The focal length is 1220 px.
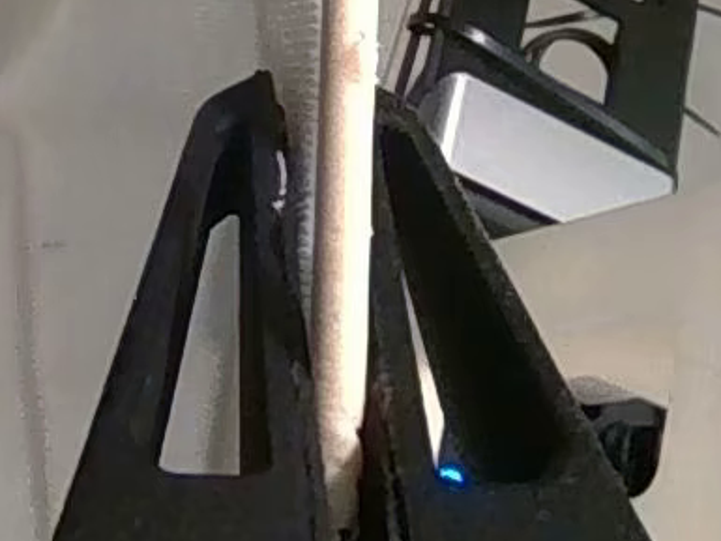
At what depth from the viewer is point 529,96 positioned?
62.6 centimetres

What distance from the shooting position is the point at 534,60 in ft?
2.080

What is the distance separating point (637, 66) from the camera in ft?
2.167

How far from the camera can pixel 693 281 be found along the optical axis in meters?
0.412

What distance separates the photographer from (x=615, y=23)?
663 mm
